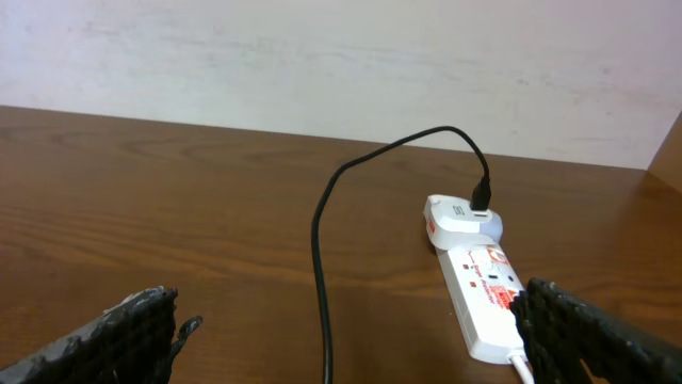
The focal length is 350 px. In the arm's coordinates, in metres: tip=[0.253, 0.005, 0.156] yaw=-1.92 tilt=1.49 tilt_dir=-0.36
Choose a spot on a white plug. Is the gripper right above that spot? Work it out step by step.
White plug: at (465, 230)
Spot straight below the gripper: below the image
Error right in the image: about 0.134 m
Error up in the image: about 0.212 m
Image right, in the arm's axes = (cos(yaw), sin(yaw)) = (cos(-1.92), sin(-1.92)) = (-0.342, -0.940)
Image up, in the arm's axes = (-sin(yaw), cos(yaw)) = (0.940, -0.342)
Move = error right * image right + error up * image up = 0.134 * (-0.342, -0.940) + 0.212 * (0.940, -0.342) = (0.153, -0.198) m
Target = tip + move = (0.253, 0.005) + (0.153, -0.198) = (0.406, -0.193) m
Length of the move = sqrt(0.153^2 + (-0.198)^2) = 0.250 m
Lined up (within 0.02 m)? 0.250 >= 0.02, so no
